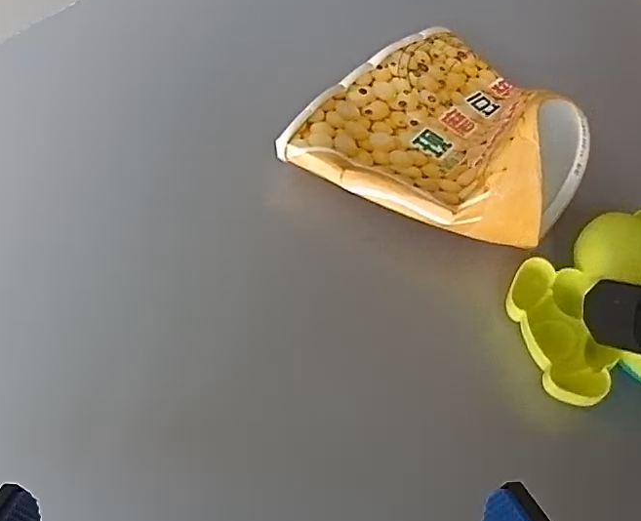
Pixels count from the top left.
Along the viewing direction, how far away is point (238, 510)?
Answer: Roughly 0.134 meters.
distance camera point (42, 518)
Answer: Roughly 0.125 meters.
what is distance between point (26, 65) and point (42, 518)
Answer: Roughly 0.176 meters.
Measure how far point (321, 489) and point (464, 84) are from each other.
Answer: Roughly 0.156 meters.
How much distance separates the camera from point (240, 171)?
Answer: Roughly 0.194 meters.
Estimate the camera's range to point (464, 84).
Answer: Roughly 0.219 meters.
